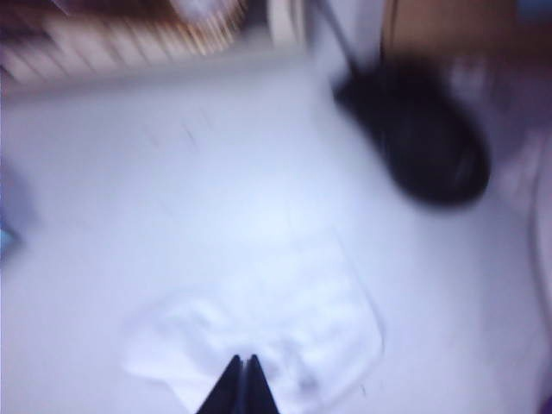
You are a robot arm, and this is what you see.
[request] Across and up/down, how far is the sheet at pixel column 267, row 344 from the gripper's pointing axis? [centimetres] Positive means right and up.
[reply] (-0.2, -12.4)
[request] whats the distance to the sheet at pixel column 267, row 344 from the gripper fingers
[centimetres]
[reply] 16.2
